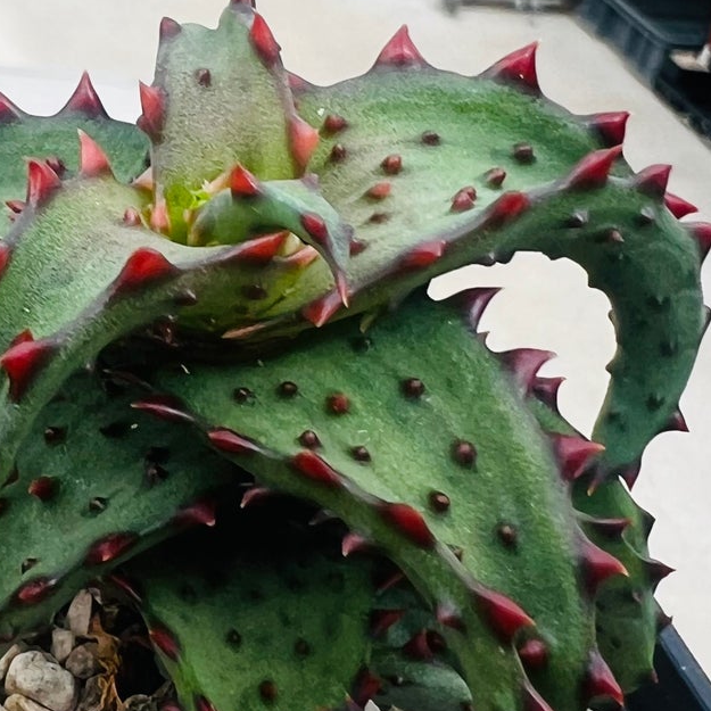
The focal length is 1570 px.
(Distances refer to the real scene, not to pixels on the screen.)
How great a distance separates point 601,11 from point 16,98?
220cm

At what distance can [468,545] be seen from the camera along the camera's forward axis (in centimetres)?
47

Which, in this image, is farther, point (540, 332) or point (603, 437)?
point (540, 332)

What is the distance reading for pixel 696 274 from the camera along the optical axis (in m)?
0.57

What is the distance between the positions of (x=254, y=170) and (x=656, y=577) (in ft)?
0.68

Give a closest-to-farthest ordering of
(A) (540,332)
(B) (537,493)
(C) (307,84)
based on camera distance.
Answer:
(B) (537,493) → (C) (307,84) → (A) (540,332)

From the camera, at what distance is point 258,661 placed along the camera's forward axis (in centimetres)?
52

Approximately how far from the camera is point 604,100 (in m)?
3.03

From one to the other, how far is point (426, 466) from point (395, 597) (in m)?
0.10

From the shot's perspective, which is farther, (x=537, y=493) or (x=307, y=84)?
(x=307, y=84)

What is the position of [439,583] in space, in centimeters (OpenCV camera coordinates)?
(2, 6, 45)

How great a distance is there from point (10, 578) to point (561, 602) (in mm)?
168

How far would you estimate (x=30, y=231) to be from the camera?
441mm

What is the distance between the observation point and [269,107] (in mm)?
509

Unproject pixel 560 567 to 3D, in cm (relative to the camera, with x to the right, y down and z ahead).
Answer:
(6, 6, 47)

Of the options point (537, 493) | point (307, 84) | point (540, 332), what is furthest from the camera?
point (540, 332)

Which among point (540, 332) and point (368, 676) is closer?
point (368, 676)

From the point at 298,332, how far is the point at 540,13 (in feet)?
9.90

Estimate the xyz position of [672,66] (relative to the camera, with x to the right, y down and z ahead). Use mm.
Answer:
(602, -552, 3104)

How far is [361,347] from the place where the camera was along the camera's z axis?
50 cm

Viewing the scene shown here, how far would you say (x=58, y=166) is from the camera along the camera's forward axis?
495 millimetres

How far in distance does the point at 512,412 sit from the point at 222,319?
0.31 ft

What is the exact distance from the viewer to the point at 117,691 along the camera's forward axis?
0.61m
